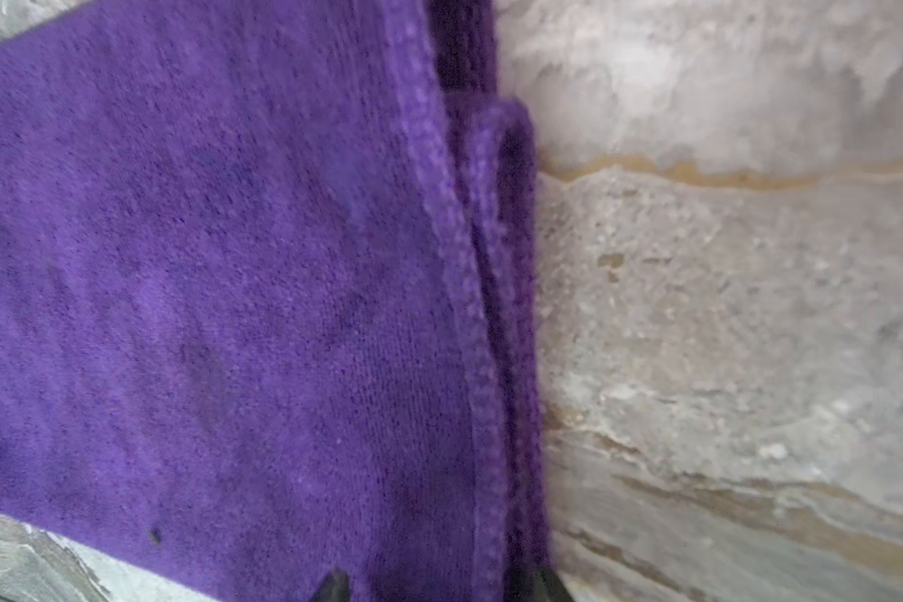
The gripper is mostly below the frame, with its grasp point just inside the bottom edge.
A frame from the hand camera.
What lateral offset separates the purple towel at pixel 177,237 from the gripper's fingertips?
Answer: From here, 6.1 cm left.
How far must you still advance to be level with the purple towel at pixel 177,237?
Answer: 4.6 cm in the pointing direction.
